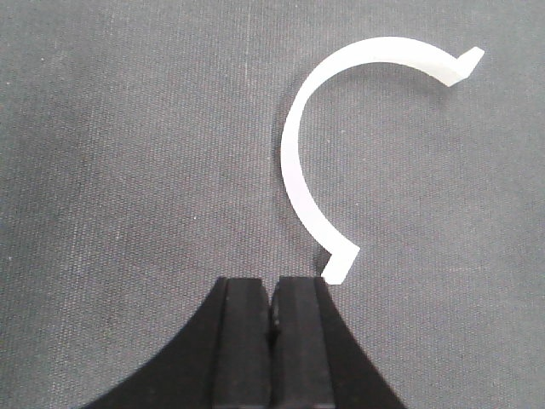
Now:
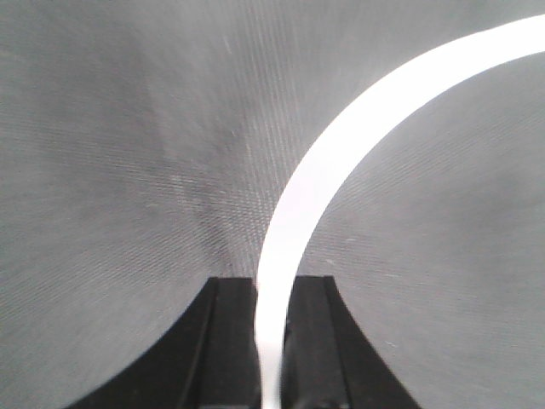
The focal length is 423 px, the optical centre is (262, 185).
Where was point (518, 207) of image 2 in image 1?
[448, 132]
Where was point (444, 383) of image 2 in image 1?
[390, 232]
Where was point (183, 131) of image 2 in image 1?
[259, 33]
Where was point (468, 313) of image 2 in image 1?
[411, 189]
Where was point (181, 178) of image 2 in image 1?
[251, 59]
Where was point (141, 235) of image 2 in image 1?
[217, 85]
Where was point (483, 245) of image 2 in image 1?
[425, 149]
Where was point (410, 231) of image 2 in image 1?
[383, 129]
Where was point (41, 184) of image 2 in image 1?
[162, 37]
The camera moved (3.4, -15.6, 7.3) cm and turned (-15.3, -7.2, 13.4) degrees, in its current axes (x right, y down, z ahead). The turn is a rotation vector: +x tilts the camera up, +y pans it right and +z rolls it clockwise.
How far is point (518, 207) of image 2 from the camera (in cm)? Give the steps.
Match in image 1: (448, 132)
Lens distortion: small
With the camera's turn undone = (448, 132) rotated by (15.3, 7.2, -13.4) degrees = (501, -54)
Shift in y = -54 - 207 = -261 px
Pixels from centre = -54 - 185 = -239 px
Depth = (focal length * move down - pixels from centre * move ahead) / shift = (423 * (-15.6) - (-239) * 7.3) / (-261) = (-6598.8 - (-1744.7)) / (-261) = -4854.1 / (-261) = 18.6 cm
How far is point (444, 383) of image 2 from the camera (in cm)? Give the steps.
Match in image 1: (390, 232)
Lens distortion: small
With the camera's turn undone = (390, 232) rotated by (15.3, 7.2, -13.4) degrees = (447, 79)
Shift in y = 79 - 383 = -304 px
Pixels from centre = 79 - 185 = -106 px
Depth = (focal length * move down - pixels from centre * move ahead) / shift = (423 * (-15.6) - (-106) * 7.3) / (-304) = (-6598.8 - (-773.8)) / (-304) = -5825 / (-304) = 19.2 cm
